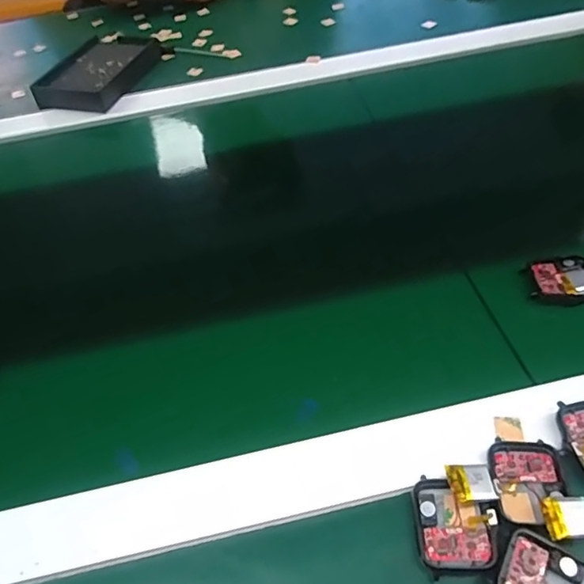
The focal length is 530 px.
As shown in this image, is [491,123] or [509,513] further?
[491,123]

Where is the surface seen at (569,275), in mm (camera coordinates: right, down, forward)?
(191, -11, 363)

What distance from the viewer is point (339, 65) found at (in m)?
0.603

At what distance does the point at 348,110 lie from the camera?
46.43 inches

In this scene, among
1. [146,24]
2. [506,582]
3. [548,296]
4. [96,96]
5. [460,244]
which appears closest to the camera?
[506,582]

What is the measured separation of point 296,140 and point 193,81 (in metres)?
0.565

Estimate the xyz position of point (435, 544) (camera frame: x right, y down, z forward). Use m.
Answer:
(0.070, 0.123, 0.256)

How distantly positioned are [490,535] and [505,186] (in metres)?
1.133

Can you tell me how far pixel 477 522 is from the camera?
26.1 cm

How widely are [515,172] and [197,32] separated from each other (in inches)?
33.04

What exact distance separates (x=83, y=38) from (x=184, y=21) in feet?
0.454

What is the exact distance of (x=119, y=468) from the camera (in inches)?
11.92

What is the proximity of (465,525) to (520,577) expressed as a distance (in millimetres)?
31

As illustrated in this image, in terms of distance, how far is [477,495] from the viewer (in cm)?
26.0

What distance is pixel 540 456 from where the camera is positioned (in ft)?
0.914

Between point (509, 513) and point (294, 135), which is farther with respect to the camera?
point (294, 135)

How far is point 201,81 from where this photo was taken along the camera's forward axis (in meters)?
0.583

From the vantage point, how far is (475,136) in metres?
1.207

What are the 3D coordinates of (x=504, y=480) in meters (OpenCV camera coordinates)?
(0.110, 0.098, 0.273)

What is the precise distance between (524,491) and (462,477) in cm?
3.4

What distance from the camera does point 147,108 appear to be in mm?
575

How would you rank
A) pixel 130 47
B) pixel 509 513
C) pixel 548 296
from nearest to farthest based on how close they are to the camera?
pixel 509 513
pixel 548 296
pixel 130 47

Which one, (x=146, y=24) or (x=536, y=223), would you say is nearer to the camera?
(x=146, y=24)
